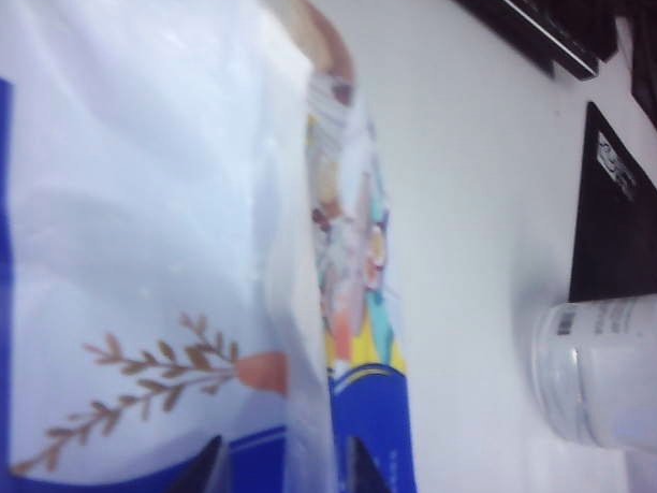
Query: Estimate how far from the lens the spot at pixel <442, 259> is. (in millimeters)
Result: around 250 mm
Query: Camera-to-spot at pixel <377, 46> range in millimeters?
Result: around 251 mm
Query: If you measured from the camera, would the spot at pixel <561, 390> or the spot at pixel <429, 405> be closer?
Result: the spot at pixel <429, 405>
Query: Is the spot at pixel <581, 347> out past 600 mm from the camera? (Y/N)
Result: N
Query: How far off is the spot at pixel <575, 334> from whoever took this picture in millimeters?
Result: around 270 mm
